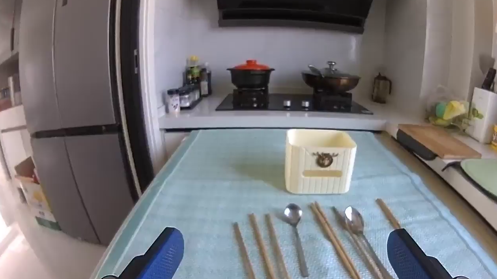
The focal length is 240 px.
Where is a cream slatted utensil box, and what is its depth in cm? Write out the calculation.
Position in the image: (320, 157)
Endpoints: (285, 161), (353, 163)
Apparent size = √((353 - 285)² + (163 - 161)²) = 68 px
True size ≈ 15.9 cm
Depth = focal length · true size / apparent size = 240 · 15.9 / 68 = 56.1 cm
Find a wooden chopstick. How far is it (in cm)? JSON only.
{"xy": [282, 267], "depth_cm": 38.1}
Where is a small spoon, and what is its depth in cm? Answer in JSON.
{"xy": [355, 220], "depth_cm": 47.3}
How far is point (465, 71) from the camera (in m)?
0.898
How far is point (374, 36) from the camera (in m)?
1.388
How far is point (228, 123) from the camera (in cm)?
98.8
